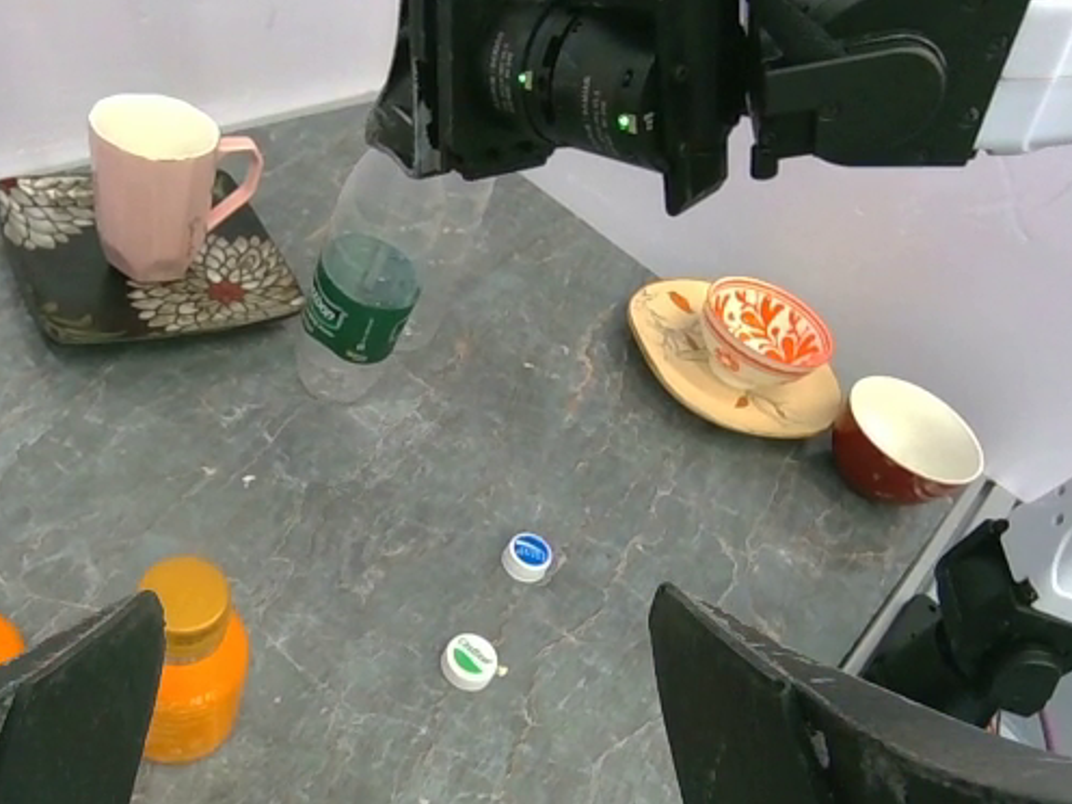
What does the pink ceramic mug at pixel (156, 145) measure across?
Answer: From the image, the width of the pink ceramic mug at pixel (156, 145) is estimated at 118 millimetres.
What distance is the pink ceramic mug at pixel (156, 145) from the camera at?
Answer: The camera sees the pink ceramic mug at pixel (156, 145) at a depth of 588 millimetres.
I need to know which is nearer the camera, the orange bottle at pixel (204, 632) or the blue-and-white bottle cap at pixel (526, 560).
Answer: In the depth comparison of the orange bottle at pixel (204, 632) and the blue-and-white bottle cap at pixel (526, 560), the closer one is the orange bottle.
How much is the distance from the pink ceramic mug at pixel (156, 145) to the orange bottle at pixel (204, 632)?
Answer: Straight-line distance, the pink ceramic mug at pixel (156, 145) to the orange bottle at pixel (204, 632): 395 millimetres.
